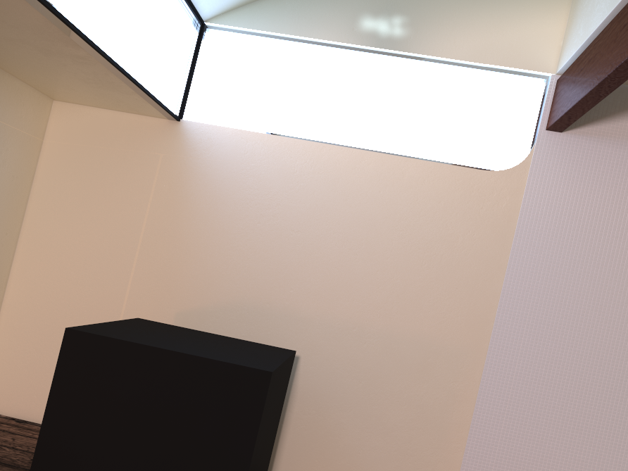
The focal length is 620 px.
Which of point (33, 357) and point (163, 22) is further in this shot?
point (33, 357)

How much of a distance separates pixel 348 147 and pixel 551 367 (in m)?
1.66

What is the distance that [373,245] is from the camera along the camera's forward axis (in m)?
3.53

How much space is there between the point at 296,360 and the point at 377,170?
3.85 feet

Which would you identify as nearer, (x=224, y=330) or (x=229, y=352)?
(x=229, y=352)

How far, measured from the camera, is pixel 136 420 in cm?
245

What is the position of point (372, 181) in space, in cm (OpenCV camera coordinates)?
(33, -30, 357)

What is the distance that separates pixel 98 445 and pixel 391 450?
1675 millimetres

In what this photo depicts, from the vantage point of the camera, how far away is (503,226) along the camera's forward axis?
348 centimetres

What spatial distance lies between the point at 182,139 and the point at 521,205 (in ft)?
6.49

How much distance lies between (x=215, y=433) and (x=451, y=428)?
1.55 m

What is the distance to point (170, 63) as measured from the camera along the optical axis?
3535 millimetres

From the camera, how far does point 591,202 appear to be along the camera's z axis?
136 inches

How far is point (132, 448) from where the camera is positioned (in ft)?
8.04

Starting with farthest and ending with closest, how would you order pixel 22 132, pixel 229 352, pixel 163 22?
pixel 22 132
pixel 163 22
pixel 229 352

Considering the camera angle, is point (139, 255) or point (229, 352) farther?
point (139, 255)

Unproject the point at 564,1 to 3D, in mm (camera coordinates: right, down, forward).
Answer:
(1415, -1320, 3617)

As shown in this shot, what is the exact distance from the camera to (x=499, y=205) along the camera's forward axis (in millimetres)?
3494

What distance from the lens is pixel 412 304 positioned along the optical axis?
137 inches

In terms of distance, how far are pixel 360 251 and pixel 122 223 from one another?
141cm

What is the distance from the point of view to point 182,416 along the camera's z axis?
2.44 m

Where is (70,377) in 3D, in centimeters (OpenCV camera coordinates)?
(-98, 58, 248)

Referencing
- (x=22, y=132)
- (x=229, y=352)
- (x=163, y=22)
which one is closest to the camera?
(x=229, y=352)
